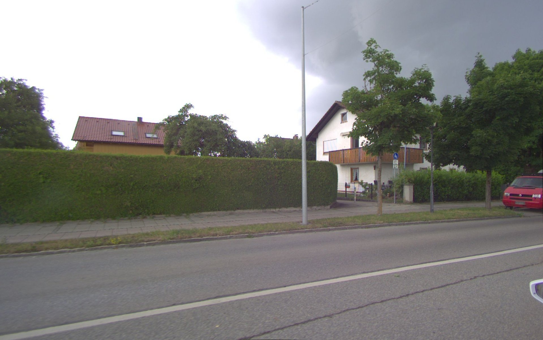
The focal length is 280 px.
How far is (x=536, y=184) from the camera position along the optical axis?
588 inches

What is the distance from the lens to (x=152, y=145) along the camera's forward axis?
29.9 m

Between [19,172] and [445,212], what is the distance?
15055 mm

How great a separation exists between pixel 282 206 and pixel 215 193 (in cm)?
321

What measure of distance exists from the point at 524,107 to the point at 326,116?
17.0 m

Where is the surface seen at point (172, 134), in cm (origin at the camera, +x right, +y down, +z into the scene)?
(-634, -228, 1742)

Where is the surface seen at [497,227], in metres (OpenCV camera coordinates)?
(7.49, 1.77, 9.30)

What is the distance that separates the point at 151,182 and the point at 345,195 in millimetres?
15484

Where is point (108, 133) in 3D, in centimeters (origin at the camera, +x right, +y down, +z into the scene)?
(-1664, -371, 2813)

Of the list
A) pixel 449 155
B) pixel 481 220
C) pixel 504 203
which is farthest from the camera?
pixel 504 203

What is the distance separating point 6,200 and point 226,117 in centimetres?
1300

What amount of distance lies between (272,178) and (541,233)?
8.71 meters

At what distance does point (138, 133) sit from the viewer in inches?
1180

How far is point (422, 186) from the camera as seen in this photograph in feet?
57.1

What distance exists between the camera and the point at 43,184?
26.3ft

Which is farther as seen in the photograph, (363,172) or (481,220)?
(363,172)

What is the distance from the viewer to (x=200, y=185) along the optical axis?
10.2 m

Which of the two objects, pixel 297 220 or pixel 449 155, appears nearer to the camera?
pixel 297 220

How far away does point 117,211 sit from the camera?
30.2 feet

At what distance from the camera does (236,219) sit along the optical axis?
32.1 ft

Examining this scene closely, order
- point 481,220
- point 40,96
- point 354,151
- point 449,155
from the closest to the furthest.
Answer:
1. point 481,220
2. point 449,155
3. point 40,96
4. point 354,151

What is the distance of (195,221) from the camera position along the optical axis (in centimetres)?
903

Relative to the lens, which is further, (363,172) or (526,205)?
(363,172)
